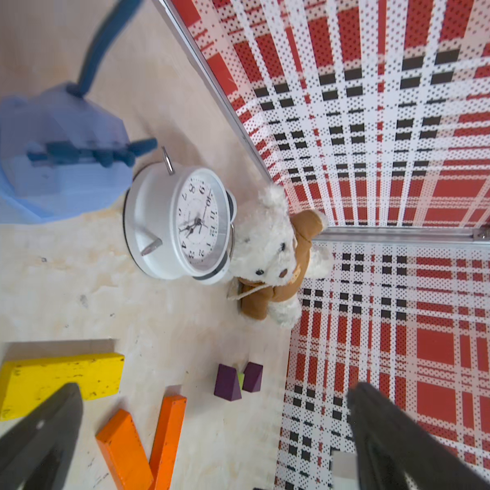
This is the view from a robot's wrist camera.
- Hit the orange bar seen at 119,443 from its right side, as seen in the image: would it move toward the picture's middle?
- No
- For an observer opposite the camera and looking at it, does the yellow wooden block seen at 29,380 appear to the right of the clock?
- Yes
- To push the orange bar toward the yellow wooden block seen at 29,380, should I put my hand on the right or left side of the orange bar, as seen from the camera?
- Right
